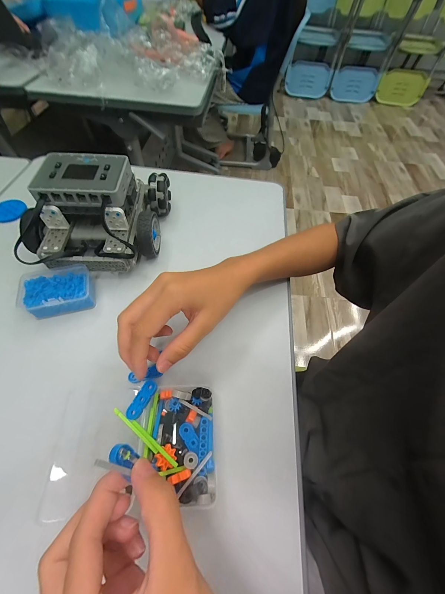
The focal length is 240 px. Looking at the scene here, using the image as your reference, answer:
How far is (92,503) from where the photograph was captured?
14.1 cm

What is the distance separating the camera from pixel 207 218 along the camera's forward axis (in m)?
0.550

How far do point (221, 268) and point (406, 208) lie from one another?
0.752ft

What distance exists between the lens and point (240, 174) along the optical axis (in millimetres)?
1558

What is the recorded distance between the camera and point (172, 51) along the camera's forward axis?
715 mm

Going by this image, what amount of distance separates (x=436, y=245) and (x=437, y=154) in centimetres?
213.8

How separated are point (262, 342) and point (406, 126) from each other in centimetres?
277.5

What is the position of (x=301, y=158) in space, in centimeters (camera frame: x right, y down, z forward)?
(54.7, -96.3, 168.1)

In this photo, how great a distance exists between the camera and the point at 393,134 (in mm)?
2041

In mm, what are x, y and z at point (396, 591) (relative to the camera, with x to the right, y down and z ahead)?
(173, 293, 241)

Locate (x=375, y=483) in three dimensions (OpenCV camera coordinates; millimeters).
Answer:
(188, 228, 296)

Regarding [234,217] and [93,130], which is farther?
[93,130]

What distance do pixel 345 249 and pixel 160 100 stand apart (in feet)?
2.325

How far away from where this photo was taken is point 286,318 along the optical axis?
1.044ft

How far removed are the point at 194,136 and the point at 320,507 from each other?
1.695 metres

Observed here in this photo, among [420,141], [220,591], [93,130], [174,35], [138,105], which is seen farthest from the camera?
[420,141]

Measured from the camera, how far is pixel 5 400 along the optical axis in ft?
0.826

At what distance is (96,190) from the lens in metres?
0.276

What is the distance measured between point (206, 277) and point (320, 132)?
7.557 feet

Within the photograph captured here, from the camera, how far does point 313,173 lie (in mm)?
1592

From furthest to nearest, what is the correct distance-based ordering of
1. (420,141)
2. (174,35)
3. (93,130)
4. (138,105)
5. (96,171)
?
(420,141)
(93,130)
(174,35)
(138,105)
(96,171)

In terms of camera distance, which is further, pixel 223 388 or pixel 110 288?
pixel 110 288
